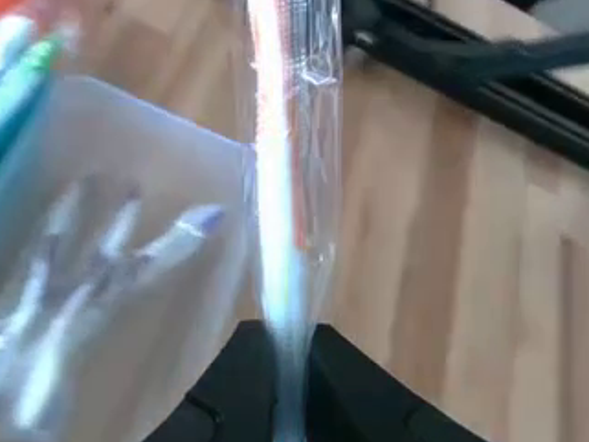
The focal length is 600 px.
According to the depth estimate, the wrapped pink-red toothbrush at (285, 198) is 0.102 m from the camera.
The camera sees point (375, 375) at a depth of 0.083 m.
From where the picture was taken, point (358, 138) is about 0.472 m away.
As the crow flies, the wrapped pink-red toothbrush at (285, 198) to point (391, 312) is 0.313 m.
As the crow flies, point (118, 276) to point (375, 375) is 0.231 m.
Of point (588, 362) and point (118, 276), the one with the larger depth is point (588, 362).
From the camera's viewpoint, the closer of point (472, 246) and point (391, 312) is point (391, 312).
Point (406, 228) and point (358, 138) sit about 0.081 m from each other.
